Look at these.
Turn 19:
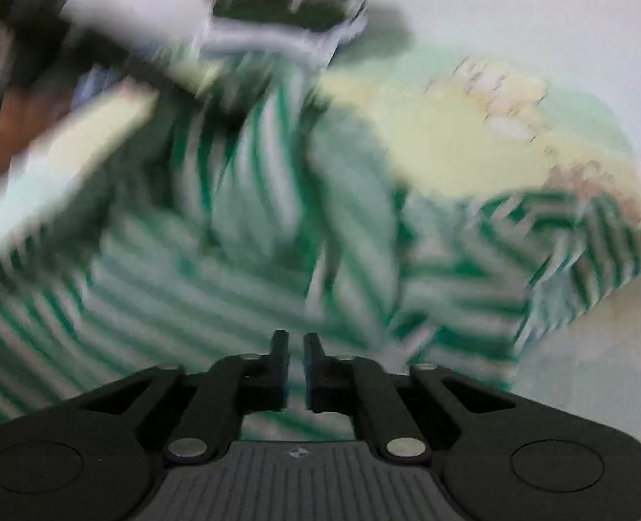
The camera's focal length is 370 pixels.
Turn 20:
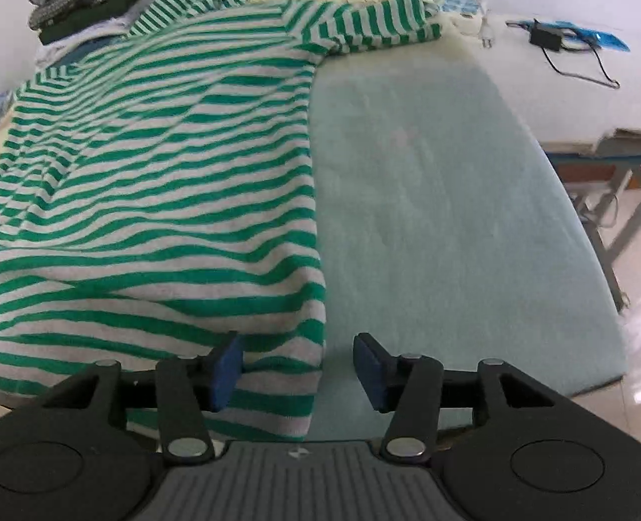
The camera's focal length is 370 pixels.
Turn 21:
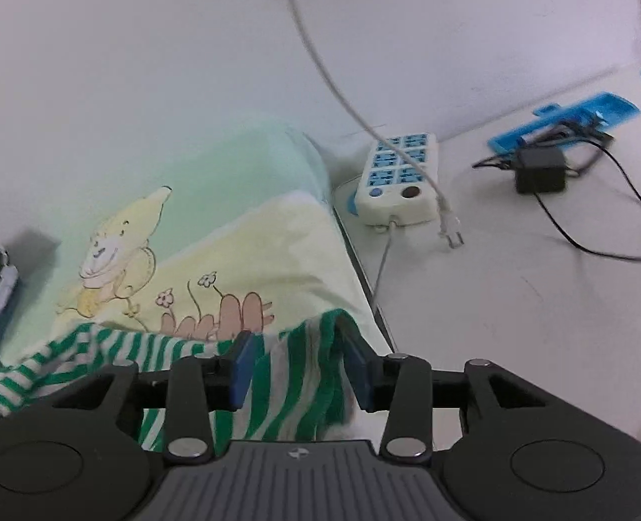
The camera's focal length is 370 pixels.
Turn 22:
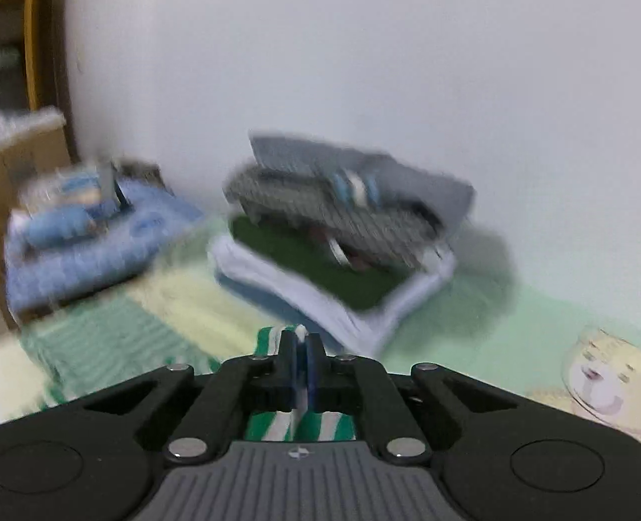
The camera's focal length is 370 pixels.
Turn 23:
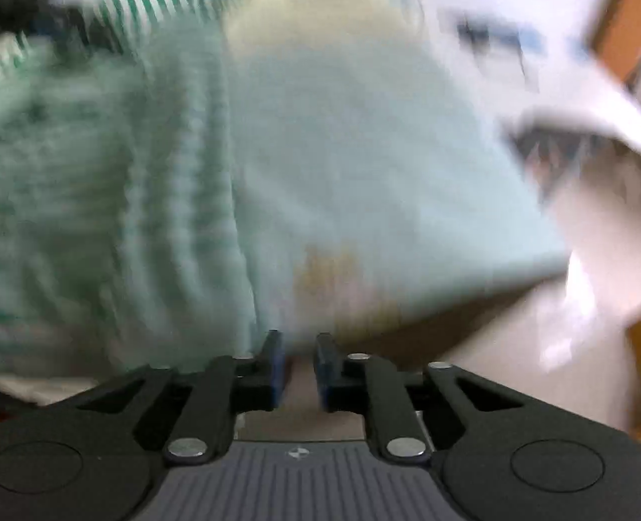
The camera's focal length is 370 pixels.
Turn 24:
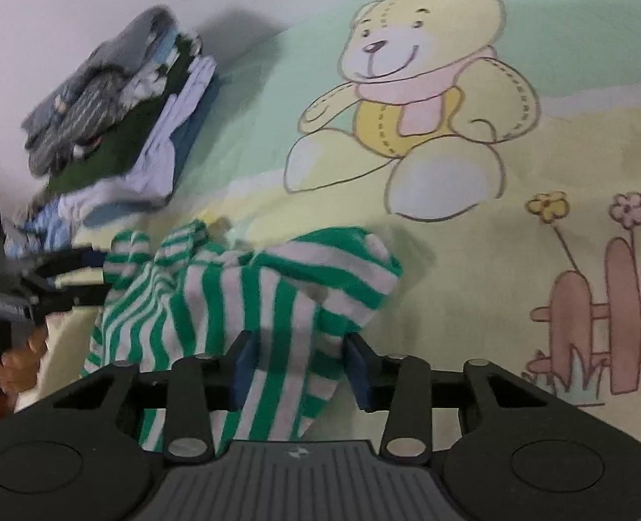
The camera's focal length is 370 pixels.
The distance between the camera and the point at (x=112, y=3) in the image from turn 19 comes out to 739 millimetres.
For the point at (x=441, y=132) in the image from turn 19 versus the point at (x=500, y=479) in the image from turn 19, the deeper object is the point at (x=441, y=132) in the image from turn 19.
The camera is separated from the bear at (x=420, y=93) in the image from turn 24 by 211 millimetres.
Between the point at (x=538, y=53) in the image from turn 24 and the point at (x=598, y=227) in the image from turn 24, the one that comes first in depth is the point at (x=598, y=227) in the image from turn 24.
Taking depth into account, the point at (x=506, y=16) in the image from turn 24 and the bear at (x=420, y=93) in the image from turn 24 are 94 millimetres apart.
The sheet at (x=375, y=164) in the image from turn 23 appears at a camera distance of 258 millimetres.
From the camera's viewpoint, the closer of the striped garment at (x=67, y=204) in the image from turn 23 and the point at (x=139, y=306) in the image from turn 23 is the point at (x=139, y=306) in the image from turn 23.
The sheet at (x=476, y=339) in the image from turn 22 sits 357 millimetres from the camera.
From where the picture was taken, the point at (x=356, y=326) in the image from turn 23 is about 198 millimetres away.
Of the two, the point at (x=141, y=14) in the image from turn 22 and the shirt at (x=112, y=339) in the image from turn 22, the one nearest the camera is the shirt at (x=112, y=339) in the image from turn 22.
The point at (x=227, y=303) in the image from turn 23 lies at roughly 187 millimetres from the camera.
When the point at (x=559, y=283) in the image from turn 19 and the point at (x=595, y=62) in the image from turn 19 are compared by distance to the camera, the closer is the point at (x=559, y=283) in the image from turn 19.
